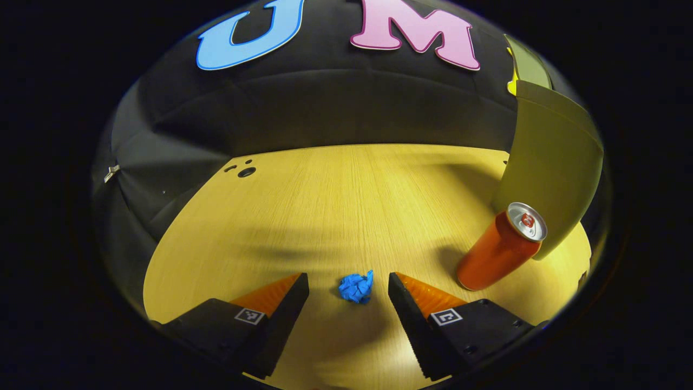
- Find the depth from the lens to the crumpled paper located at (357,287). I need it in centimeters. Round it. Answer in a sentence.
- The crumpled paper located at (357,287) has a depth from the camera of 16cm.
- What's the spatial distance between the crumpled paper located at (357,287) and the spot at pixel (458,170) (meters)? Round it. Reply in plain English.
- Straight-line distance, the crumpled paper located at (357,287) to the spot at pixel (458,170): 0.39m.
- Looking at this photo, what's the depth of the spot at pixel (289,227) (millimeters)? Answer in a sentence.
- The estimated depth of the spot at pixel (289,227) from the camera is 246mm.
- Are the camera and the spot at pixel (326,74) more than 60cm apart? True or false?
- False.
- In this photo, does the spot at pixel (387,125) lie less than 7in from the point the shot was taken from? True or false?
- False.
